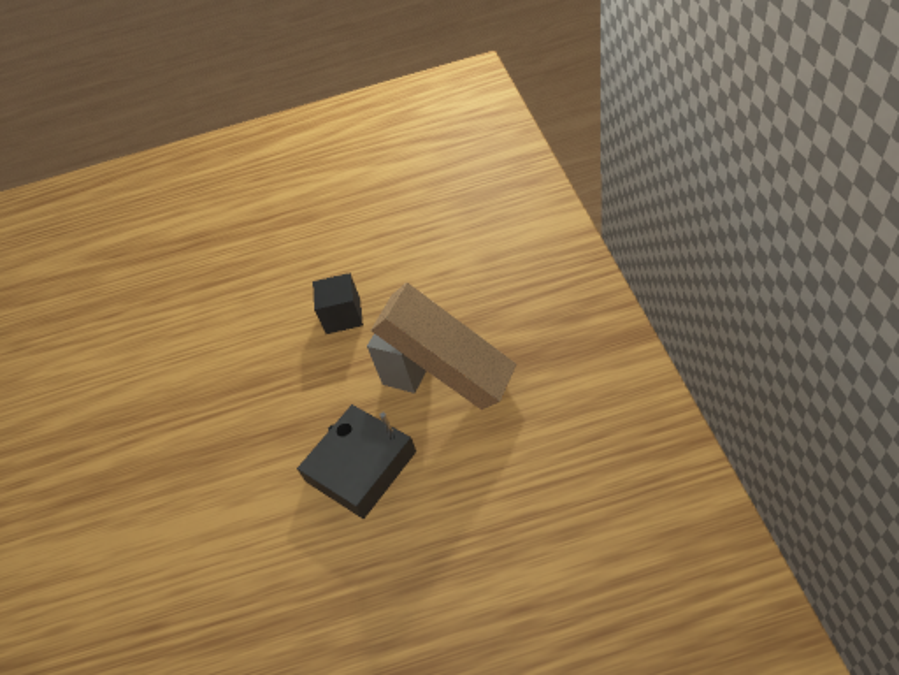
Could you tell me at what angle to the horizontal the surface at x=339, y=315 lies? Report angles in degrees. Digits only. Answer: 90
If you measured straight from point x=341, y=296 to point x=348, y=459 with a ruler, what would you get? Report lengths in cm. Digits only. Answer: 19.2
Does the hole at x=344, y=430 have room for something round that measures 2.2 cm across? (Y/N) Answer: N
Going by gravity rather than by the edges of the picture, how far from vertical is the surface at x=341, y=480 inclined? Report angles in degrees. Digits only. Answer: 90
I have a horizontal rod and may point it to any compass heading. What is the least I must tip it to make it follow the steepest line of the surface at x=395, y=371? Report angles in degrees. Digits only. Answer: 90
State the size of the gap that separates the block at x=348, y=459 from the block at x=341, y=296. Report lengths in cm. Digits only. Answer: 12.0
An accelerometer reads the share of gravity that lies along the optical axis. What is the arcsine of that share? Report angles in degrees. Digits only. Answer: 50
